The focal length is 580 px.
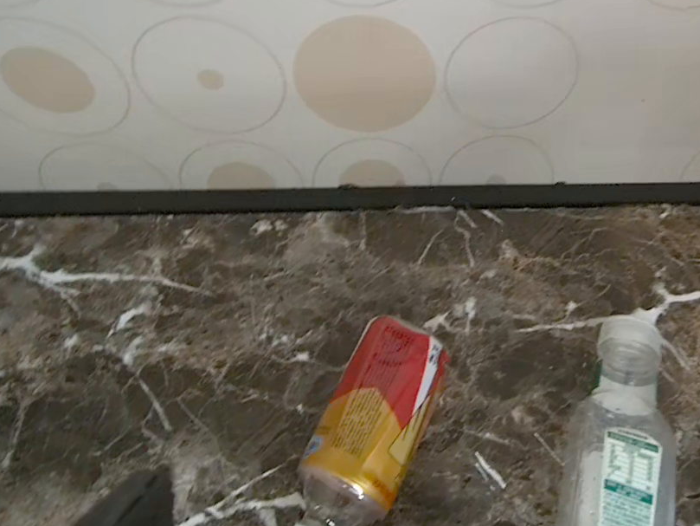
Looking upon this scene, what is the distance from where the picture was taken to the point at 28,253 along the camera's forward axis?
1.631 feet

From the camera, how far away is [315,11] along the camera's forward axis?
38.3cm

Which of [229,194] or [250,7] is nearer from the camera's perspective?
[250,7]

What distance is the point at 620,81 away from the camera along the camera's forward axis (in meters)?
0.413

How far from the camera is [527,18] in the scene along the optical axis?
373 millimetres

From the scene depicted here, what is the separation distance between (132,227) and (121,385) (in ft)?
0.392

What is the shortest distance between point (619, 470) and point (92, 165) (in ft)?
1.484

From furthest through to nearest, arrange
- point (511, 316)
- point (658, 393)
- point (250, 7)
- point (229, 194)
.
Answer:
point (229, 194), point (511, 316), point (250, 7), point (658, 393)

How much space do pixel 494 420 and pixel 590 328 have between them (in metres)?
0.097

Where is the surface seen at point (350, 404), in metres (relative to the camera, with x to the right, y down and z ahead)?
(0.004, 0.074, 0.358)

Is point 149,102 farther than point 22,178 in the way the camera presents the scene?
No

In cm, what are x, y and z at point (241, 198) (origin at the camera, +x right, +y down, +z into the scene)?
(-8.7, -5.4, 51.6)

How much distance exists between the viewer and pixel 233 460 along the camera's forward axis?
408 millimetres

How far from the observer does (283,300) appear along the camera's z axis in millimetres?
456

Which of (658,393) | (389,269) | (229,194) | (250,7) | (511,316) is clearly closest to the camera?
(658,393)

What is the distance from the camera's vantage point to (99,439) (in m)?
0.424

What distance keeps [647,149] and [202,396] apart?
0.398 meters

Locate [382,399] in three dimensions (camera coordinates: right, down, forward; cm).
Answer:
(2.2, 7.2, 35.5)

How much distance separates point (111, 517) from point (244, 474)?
12.76 inches

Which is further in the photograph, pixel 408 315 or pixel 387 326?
pixel 408 315

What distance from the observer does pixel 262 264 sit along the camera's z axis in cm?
47.1

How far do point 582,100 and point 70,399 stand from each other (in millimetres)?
415

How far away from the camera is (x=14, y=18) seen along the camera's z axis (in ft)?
1.335
